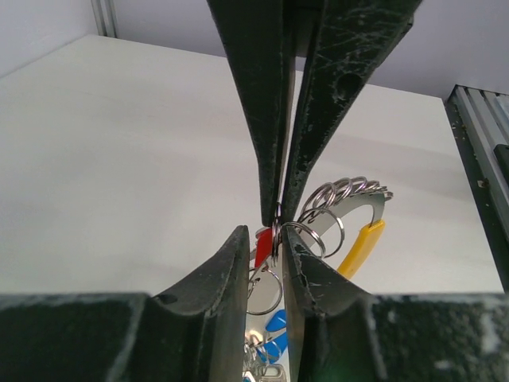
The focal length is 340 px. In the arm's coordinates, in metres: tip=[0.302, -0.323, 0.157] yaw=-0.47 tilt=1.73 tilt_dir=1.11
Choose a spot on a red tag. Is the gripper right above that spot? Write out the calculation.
Red tag: pixel (263, 235)
Going straight down, the gripper lands at: (265, 233)
Offset right in the image ≈ 0.000 m
Offset up in the image ≈ 0.005 m
Image right, in the arm's axes = (cos(yaw), sin(yaw)) = (cos(-0.47), sin(-0.47)) = (0.892, -0.453)
Image up, in the arm's axes = (-sin(yaw), cos(yaw)) = (0.453, 0.892)
Move = offset right × image right + offset up × image up = 0.000 × (0.892, -0.453) + 0.005 × (0.453, 0.892) = (0.002, 0.004) m
Target = tip + move = (0.302, -0.323) + (0.002, 0.004) = (0.304, -0.319) m
Length of the move = √(0.002² + 0.004²) = 0.004 m
Lined up (within 0.02 m)? 0.004 < 0.02, so yes
